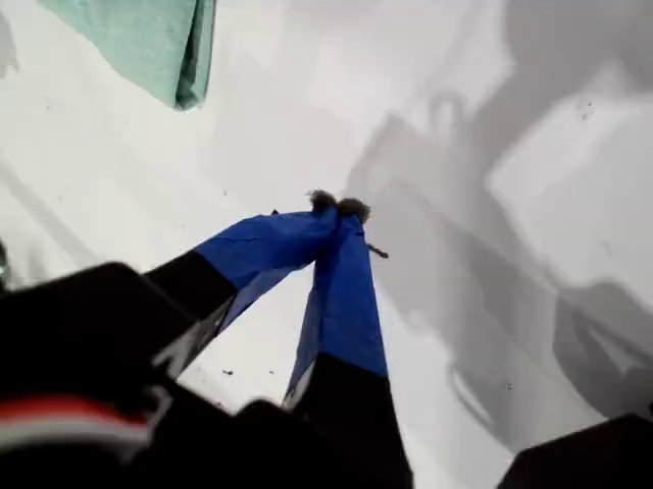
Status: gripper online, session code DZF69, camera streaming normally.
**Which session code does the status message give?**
The session code is DZF69.

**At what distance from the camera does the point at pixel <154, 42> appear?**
0.271 m

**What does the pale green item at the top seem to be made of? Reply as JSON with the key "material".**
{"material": "fabric"}

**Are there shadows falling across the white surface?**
Yes, there are.

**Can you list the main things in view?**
Black gripper with blue-covered fingers, pale green folded item, small dark bits, white surface

